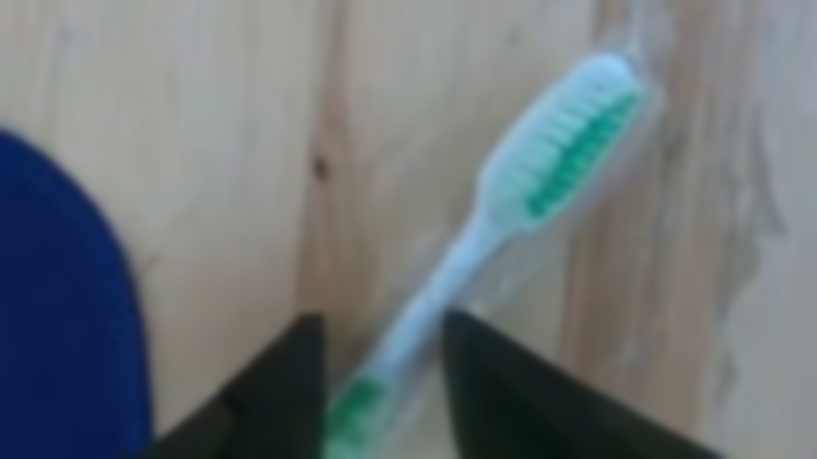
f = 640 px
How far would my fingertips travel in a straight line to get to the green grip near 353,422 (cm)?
1.6 centimeters

